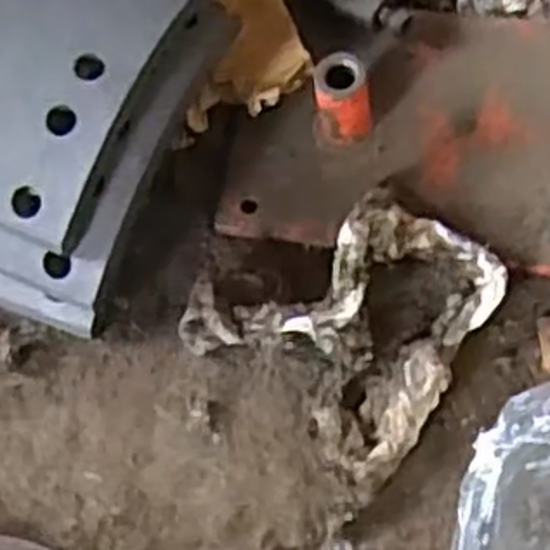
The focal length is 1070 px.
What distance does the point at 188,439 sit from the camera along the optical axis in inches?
22.38

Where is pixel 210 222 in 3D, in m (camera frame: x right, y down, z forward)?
(-0.037, -0.030, 0.623)

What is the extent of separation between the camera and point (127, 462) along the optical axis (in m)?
0.57

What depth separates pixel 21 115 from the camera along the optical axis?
551 millimetres

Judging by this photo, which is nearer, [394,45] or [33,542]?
[33,542]

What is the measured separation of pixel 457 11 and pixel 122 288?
27.0 cm

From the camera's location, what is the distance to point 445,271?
595 millimetres

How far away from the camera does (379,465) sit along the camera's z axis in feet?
1.79

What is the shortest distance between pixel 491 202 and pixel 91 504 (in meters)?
0.28

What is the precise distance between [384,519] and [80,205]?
223 mm

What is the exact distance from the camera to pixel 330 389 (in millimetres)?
571

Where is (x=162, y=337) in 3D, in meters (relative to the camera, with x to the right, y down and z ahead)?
(-0.062, 0.035, 0.595)

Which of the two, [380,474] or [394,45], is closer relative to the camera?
[380,474]

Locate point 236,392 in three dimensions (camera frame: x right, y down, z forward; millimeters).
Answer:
(-21, 64, 578)

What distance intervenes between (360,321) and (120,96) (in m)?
0.17

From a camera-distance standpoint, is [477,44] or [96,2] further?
[477,44]

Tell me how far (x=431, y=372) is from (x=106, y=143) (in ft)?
0.67

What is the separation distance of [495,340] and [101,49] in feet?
0.86

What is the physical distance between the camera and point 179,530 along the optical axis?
0.55 m

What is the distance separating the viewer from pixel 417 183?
0.62 m

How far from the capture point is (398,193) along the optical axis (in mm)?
615
